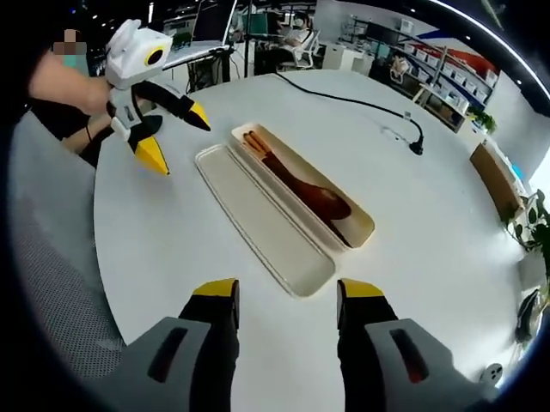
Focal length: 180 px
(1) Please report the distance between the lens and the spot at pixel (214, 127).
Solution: Roughly 304 millimetres from the viewpoint.
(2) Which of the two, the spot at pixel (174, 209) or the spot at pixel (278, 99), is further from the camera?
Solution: My answer is the spot at pixel (278, 99).
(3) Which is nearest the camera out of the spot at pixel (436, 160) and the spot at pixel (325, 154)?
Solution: The spot at pixel (325, 154) is closer to the camera.
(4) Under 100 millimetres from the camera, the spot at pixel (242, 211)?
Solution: nope
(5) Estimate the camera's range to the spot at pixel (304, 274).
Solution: The spot at pixel (304, 274) sits about 168 millimetres away.
